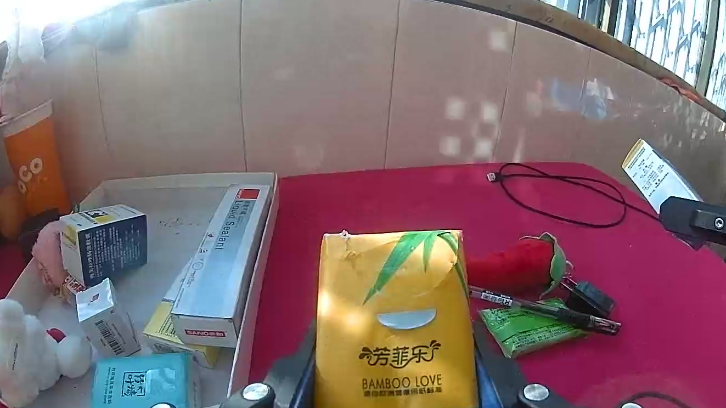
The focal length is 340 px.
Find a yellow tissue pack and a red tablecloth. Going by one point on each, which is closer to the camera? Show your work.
Yellow tissue pack: pixel (394, 328), depth ≈ 9.7 cm
Red tablecloth: pixel (647, 306), depth ≈ 28.1 cm
Depths: 9.7 < 28.1
Closer: yellow tissue pack
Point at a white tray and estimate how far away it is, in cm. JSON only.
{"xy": [260, 251], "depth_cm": 24.9}
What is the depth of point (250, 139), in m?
0.40
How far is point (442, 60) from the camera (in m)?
0.43
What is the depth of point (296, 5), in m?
0.32
